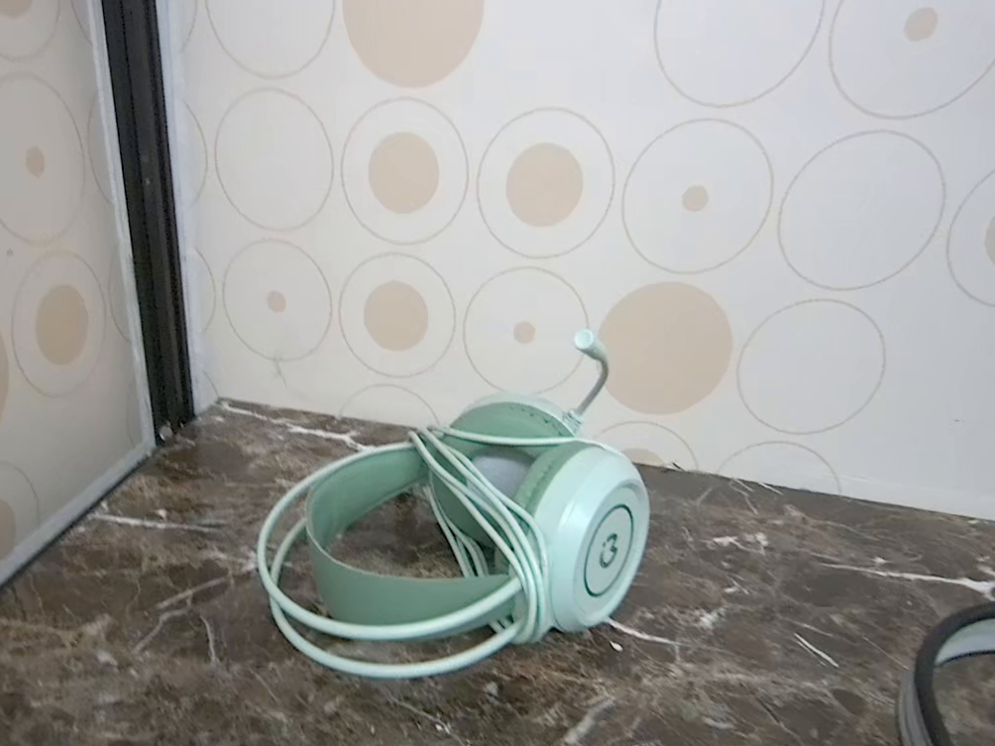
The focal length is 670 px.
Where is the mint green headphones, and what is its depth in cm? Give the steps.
Location: (539, 499)
Endpoints: (287, 637), (627, 457)
Apparent span = sqrt((627 - 287)**2 + (637 - 457)**2) = 385 px
Physical span ~ 21.4 cm
Depth = focal length * physical span / apparent span = 670 * 21.4 / 385 = 37.2 cm
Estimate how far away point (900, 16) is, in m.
0.428
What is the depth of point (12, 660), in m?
0.353
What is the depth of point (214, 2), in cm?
51.8
